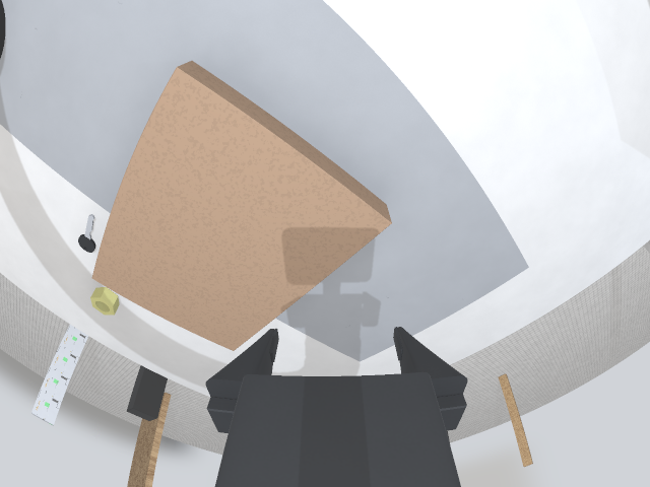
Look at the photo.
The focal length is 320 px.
Ranking the key at (x=86, y=237) and the nut at (x=107, y=298) by depth, the farther comes out as the nut.
The z-distance from the camera to the box at (x=228, y=214) is 22 cm.
The distance from the camera to pixel (x=324, y=62) is 18 cm.
Between pixel (x=48, y=317) and pixel (x=438, y=199), the one that comes first in depth is pixel (x=438, y=199).
Given pixel (x=172, y=291) and pixel (x=468, y=374), the farther one from the lens is pixel (x=468, y=374).
The key at (x=86, y=237) and the box at (x=228, y=214) are 18 cm apart.
Pixel (x=48, y=317) and the nut at (x=107, y=298) are 237 cm apart.
